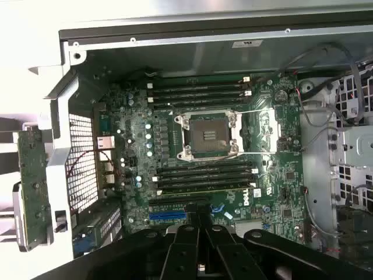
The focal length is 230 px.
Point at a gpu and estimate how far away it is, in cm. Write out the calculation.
Pixel: (31, 187)
Edges: (30, 129), (39, 244)
Size in the image = √((39 − 30)² + (244 − 129)²) = 115 px
Real size ≈ 16.0 cm
Distance from the camera = focal length × real size ÷ size in the image = 230 × 16.0 ÷ 115 = 32.0 cm
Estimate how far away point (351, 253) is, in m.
0.294
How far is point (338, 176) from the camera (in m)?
0.366
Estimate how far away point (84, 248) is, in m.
0.232
